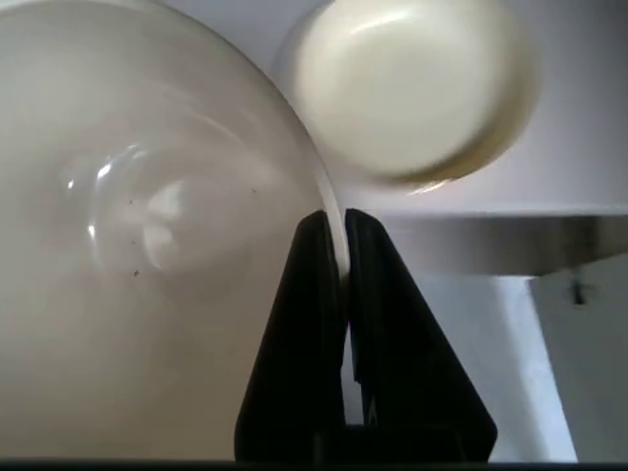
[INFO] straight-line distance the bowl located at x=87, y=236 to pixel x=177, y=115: 2.7 inches.
